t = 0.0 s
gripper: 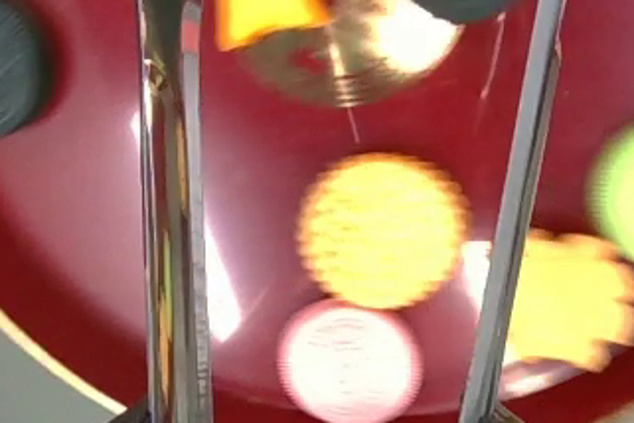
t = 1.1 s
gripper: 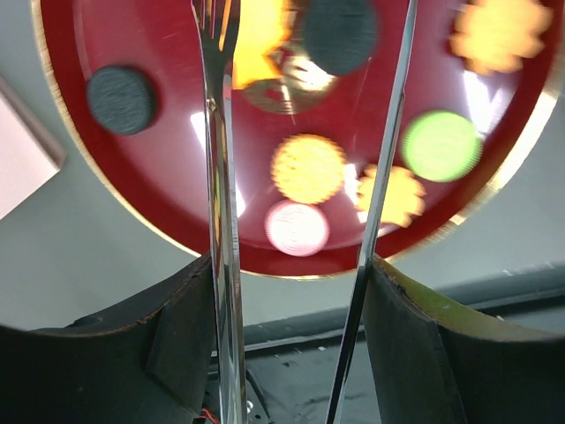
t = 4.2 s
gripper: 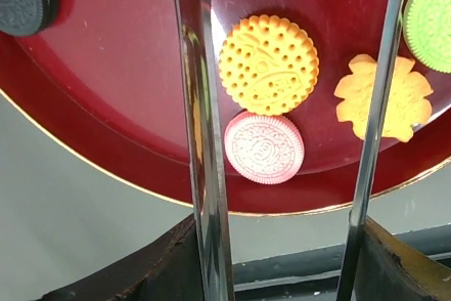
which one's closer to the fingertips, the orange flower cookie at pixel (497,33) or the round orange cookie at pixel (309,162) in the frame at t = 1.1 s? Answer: the round orange cookie
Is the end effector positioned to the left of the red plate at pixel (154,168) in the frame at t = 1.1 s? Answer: no
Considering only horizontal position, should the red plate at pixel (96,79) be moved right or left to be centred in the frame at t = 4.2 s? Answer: right
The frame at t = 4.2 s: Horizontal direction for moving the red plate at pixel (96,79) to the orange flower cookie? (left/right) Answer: right
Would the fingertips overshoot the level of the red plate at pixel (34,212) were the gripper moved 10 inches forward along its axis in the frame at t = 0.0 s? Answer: yes
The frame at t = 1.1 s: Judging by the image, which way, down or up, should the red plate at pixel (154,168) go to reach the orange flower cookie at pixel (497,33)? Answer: up
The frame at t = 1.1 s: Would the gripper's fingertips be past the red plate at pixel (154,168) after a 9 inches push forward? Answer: yes
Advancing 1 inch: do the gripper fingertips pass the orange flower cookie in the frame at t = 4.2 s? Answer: no
